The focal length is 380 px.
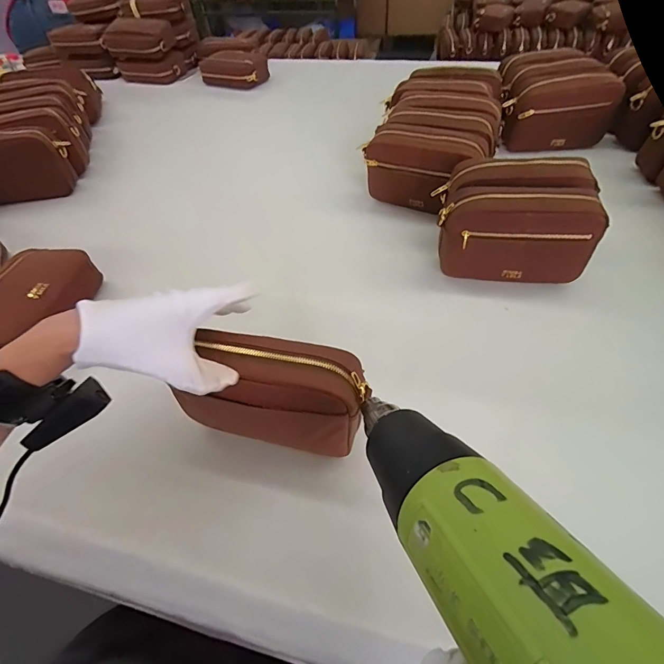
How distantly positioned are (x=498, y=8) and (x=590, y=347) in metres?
1.611

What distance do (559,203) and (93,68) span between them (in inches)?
54.92

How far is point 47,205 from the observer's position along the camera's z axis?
0.785m

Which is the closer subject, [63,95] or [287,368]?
[287,368]

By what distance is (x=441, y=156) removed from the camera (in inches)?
22.55

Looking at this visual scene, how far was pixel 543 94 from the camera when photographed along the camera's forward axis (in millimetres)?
676

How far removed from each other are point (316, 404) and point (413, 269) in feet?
1.078

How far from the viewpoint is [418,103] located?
0.664 m

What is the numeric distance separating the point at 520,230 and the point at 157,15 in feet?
4.099

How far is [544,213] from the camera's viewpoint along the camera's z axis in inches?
18.31

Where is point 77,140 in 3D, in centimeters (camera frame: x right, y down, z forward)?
(-52.3, -39.4, 78.9)

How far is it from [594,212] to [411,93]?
0.426 m

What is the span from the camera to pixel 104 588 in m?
0.362

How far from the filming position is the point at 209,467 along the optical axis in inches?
16.61

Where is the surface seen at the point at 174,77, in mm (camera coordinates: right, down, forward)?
(-474, -766, 1155)

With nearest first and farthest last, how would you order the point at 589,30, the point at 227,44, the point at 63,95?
the point at 63,95
the point at 227,44
the point at 589,30

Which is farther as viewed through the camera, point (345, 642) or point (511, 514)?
point (345, 642)

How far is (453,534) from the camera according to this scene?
0.175 metres

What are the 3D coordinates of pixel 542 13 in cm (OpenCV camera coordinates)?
(78.0, -118.3, 142.2)

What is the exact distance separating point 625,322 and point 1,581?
934 mm

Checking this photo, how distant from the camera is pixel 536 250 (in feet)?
1.629

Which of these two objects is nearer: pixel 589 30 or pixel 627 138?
pixel 627 138

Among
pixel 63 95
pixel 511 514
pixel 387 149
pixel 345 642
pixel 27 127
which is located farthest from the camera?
pixel 63 95
